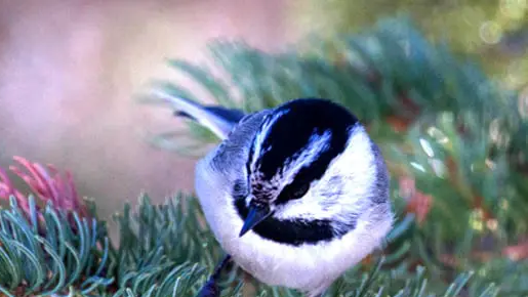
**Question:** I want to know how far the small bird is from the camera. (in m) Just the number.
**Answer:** 0.275

